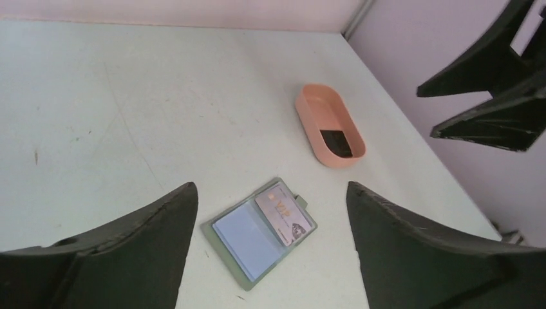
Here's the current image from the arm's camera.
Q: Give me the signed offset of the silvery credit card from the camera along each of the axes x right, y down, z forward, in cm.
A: (0.2, 7.2, 43.8)
